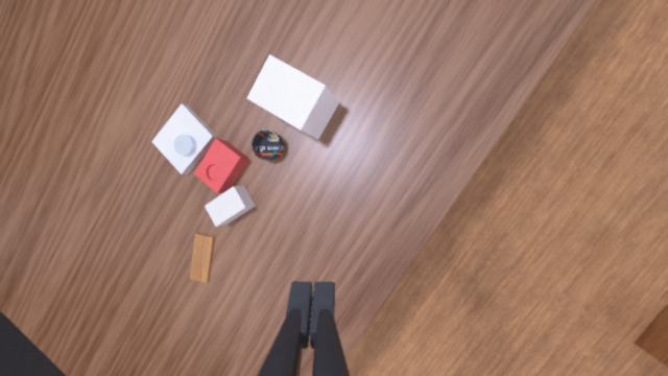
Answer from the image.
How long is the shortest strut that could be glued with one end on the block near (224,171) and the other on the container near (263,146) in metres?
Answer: About 0.019 m.
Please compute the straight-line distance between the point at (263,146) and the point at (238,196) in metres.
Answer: About 0.079 m.
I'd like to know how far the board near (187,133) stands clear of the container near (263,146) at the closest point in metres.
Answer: About 0.068 m.
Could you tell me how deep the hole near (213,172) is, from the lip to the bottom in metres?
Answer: About 0.005 m.
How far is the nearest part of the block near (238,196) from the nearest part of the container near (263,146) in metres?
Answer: About 0.052 m.
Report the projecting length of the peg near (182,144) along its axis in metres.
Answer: About 0.010 m.
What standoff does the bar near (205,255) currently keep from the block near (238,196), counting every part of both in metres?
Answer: About 0.029 m.
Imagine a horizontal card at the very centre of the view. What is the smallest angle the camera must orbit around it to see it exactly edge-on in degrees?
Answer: About 77 degrees.
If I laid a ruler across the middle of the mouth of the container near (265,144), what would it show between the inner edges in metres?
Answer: About 0.039 m.
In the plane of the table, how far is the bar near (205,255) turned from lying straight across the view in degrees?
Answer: About 81 degrees.
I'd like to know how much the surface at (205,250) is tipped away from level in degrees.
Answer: About 1 degree.
